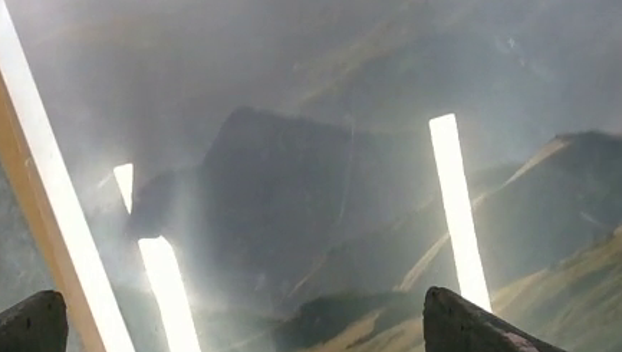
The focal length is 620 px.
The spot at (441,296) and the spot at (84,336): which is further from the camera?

spot at (84,336)

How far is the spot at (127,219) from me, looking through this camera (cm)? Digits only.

28.0

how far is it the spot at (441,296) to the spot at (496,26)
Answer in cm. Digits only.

18.8

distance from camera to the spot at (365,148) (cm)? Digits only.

29.1

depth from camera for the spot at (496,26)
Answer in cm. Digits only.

29.3

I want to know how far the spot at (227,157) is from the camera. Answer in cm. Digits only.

28.3

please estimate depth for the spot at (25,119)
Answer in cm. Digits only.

26.9

